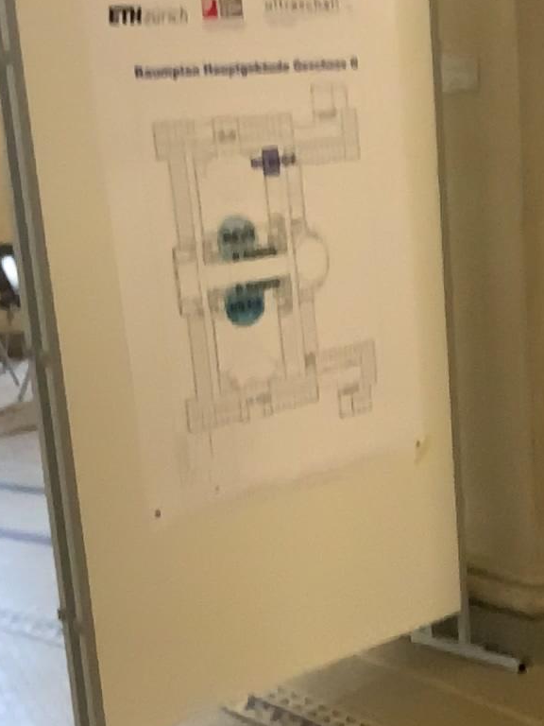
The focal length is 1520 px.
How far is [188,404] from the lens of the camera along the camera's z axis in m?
3.50

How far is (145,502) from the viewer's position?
342 centimetres

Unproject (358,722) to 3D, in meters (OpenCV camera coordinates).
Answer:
(0.22, 0.91, 3.80)

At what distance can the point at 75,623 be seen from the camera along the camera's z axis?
3.42 meters

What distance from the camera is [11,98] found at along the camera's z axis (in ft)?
10.7

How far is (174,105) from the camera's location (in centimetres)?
343

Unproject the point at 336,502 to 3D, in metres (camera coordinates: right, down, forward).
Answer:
(0.17, 0.36, 3.88)

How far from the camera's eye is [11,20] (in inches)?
127

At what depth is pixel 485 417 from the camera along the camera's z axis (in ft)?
13.7

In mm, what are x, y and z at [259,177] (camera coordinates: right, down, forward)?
(-26, -429, 3620)

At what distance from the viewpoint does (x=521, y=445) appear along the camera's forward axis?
4.11m

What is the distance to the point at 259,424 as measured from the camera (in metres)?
3.67
